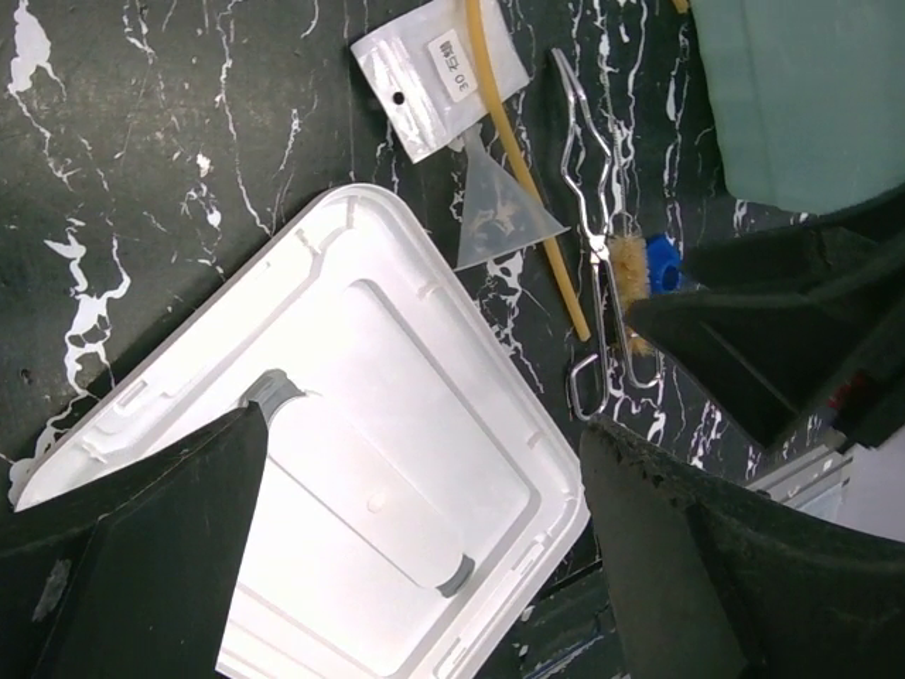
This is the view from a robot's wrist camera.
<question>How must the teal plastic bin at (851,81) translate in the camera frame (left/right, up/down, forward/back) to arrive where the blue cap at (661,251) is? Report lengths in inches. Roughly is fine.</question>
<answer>3 inches left, 3 inches down, 3 inches forward.</answer>
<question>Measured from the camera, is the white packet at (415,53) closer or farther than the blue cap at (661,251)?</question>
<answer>Closer.</answer>
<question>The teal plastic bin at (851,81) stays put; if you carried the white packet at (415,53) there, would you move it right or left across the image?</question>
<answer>Right.</answer>
